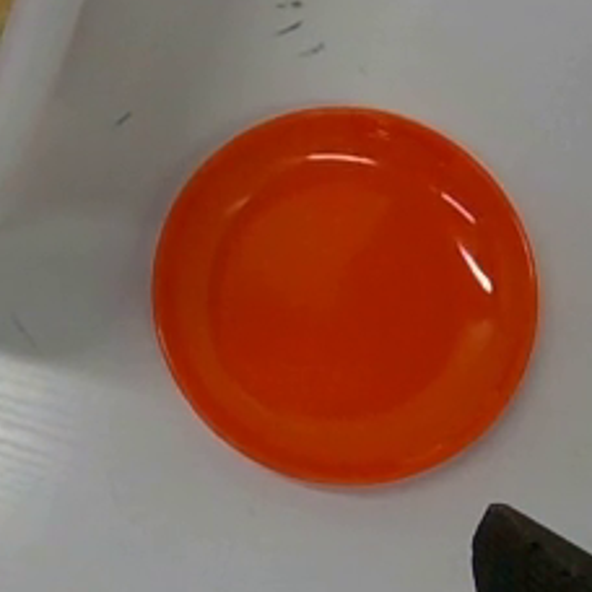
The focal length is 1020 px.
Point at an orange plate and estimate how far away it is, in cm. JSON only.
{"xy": [344, 281], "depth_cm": 40.7}
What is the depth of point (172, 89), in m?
0.42
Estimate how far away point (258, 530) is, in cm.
39.7
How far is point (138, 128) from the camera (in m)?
0.42
